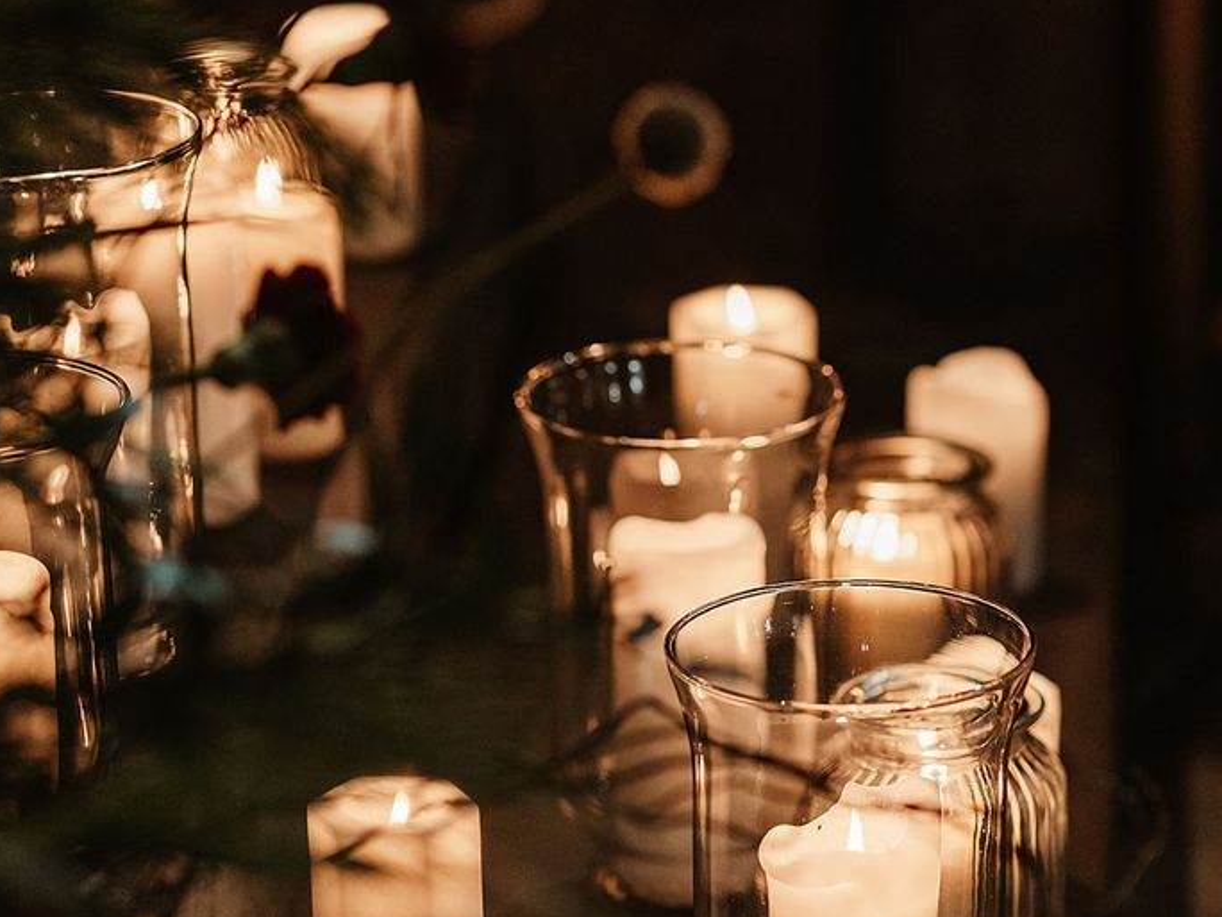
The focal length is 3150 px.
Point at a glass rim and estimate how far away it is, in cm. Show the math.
Pixel: (858, 710)
Endpoints: (665, 653), (1033, 656)
Apparent span = √((1033 - 665)² + (656 - 653)²) = 368 px
Real span ≈ 13.9 cm
Distance = focal length · real span / apparent span = 3150 · 13.9 / 368 = 119.0 cm
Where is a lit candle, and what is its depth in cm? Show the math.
Pixel: (647, 689)
Endpoints: (640, 896), (672, 456)
Apparent span = √((672 - 640)² + (896 - 456)²) = 441 px
Real span ≈ 21.4 cm
Distance = focal length · real span / apparent span = 3150 · 21.4 / 441 = 152.9 cm
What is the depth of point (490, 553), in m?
0.81
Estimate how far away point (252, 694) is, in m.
0.81
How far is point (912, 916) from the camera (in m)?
1.25
